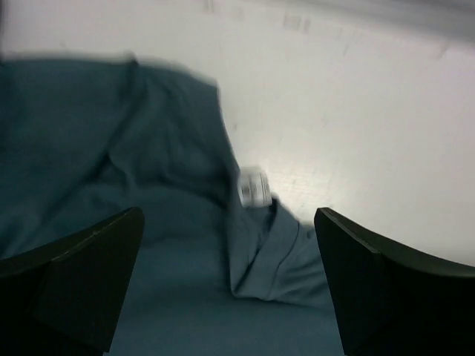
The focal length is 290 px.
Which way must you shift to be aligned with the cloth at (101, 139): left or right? Left
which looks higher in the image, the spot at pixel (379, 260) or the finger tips The finger tips
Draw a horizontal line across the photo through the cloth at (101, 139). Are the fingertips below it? Yes
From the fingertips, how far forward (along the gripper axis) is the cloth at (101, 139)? 92 mm
